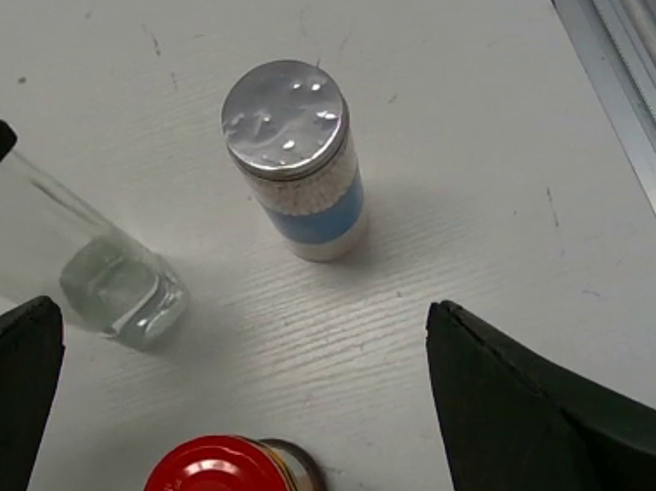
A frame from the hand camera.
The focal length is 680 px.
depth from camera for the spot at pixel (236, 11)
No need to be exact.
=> Depth: 50cm.
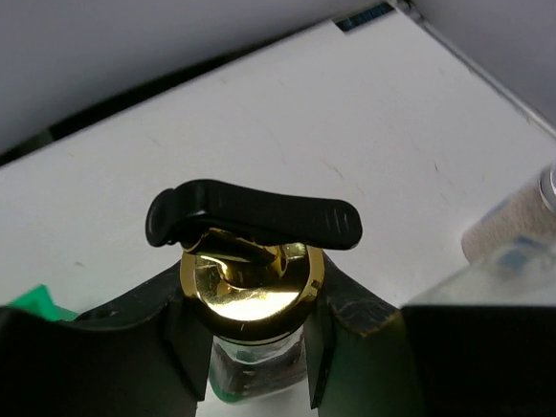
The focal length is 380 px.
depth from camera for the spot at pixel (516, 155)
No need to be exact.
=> Depth: 49cm.
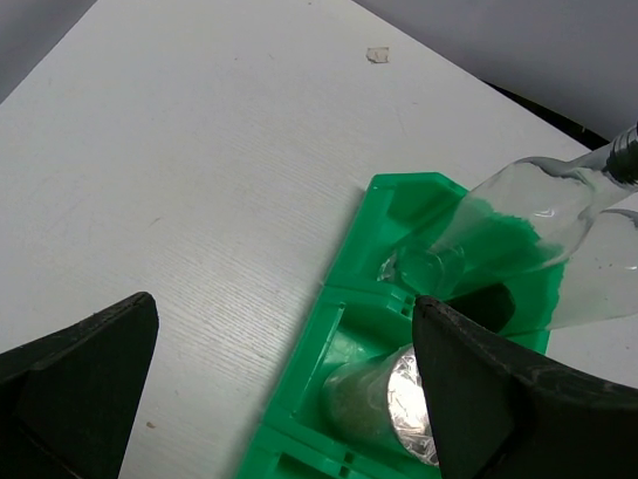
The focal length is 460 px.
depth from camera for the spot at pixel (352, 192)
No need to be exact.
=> Depth: 46cm.
